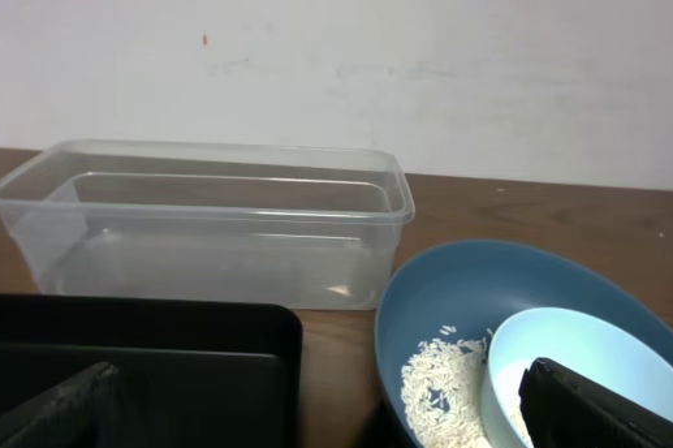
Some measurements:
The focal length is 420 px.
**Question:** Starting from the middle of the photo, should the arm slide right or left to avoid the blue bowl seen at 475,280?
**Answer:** left

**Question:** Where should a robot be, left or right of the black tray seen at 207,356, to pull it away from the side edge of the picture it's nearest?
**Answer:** right

